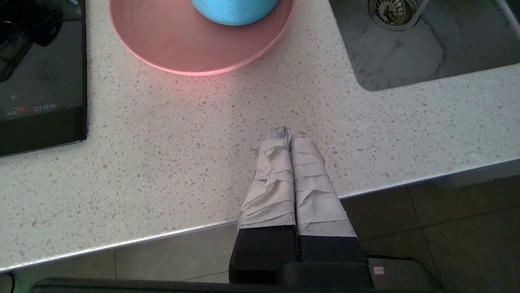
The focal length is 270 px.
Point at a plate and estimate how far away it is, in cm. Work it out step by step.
Position in the image: (183, 44)
Edge pixels: (119, 38), (280, 38)
Apparent size = 280 − 119 = 161 px
Actual size ≈ 16.6 cm
Distance from the camera = focal length × actual size ÷ apparent size = 270 × 16.6 ÷ 161 = 27.8 cm
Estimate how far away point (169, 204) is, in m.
0.258
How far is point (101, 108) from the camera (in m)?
0.286
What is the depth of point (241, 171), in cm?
26.6
